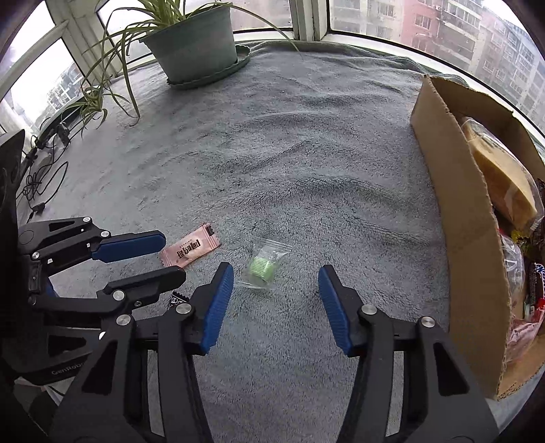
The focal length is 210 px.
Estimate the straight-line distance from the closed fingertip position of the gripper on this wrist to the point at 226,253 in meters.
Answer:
0.038

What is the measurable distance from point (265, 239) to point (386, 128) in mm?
158

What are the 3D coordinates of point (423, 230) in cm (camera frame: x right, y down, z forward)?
(11.2, 1.1, 12.7)

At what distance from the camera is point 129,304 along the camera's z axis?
0.087 metres

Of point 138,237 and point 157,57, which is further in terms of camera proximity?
point 157,57

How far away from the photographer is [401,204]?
0.452ft

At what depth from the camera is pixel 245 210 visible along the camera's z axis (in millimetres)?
156

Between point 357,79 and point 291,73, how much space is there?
0.295 ft

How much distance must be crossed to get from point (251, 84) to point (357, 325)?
0.918 feet

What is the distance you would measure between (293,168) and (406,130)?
0.420 ft

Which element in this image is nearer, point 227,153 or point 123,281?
point 123,281

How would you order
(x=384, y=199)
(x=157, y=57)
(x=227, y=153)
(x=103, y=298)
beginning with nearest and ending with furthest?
1. (x=103, y=298)
2. (x=384, y=199)
3. (x=227, y=153)
4. (x=157, y=57)

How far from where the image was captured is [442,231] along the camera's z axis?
123 millimetres

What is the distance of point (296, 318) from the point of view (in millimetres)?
118

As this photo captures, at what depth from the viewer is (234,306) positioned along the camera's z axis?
0.126 metres

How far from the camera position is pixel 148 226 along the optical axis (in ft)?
0.537

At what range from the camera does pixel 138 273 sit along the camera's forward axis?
0.146 m

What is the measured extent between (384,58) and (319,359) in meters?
0.408

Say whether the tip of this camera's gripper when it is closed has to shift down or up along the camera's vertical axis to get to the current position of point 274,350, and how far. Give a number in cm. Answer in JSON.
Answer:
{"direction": "down", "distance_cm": 4.7}

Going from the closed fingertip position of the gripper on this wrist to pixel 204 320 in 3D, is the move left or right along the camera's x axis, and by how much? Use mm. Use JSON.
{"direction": "left", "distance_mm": 28}

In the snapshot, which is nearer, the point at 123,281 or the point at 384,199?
the point at 123,281

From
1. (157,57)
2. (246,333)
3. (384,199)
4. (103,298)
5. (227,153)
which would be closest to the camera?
(103,298)

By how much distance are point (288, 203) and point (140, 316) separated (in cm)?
15.0

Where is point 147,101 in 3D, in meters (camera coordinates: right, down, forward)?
(-0.221, -0.199, 0.279)

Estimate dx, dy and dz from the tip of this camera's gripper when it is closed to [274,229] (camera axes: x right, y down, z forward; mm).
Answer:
(0, -27, 17)

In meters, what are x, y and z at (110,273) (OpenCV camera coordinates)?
(-0.155, 0.055, 0.149)

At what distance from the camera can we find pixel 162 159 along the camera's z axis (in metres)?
0.198
